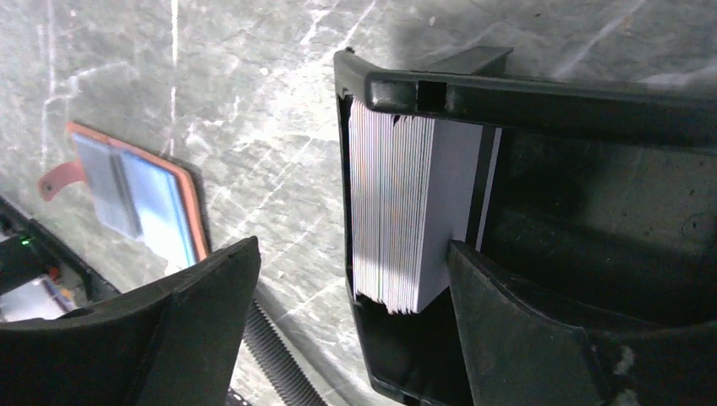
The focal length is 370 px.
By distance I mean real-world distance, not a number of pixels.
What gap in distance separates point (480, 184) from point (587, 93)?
0.075m

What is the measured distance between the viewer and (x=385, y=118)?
11.5 centimetres

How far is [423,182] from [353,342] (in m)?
0.187

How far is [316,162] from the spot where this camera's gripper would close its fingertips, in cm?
7.7

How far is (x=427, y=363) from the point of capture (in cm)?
14.0

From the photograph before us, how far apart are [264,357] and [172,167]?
0.522ft

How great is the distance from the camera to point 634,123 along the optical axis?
0.068m

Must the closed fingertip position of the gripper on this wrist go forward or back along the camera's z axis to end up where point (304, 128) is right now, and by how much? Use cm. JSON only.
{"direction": "forward", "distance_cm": 5.5}

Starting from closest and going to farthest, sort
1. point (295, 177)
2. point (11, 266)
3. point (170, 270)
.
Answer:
point (295, 177), point (170, 270), point (11, 266)

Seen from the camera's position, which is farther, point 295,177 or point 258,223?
point 258,223

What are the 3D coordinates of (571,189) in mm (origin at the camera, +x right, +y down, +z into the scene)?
(82, -5, 144)

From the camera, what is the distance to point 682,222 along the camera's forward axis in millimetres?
131

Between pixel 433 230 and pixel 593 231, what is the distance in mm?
70

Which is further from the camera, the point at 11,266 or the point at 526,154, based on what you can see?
the point at 11,266

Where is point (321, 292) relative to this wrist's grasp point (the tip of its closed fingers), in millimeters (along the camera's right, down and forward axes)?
(-25, 45, 110)

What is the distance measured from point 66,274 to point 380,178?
554 millimetres

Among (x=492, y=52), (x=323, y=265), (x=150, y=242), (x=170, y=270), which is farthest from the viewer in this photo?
(x=170, y=270)

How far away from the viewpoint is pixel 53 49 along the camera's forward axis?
0.290 meters

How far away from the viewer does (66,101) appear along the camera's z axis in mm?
314

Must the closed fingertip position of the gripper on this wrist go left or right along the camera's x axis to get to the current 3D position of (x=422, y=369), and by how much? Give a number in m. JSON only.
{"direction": "right", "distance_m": 0.028}

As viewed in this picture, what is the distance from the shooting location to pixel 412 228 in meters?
0.127

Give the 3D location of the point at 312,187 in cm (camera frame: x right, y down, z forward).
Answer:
(-3.2, -0.8, 22.1)

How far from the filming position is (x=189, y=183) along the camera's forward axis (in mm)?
264

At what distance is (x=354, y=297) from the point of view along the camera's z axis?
157 millimetres

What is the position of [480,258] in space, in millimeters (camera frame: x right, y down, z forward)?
(37, 18, 118)

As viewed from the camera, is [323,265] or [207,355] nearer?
[207,355]

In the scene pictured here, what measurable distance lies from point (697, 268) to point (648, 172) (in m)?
0.041
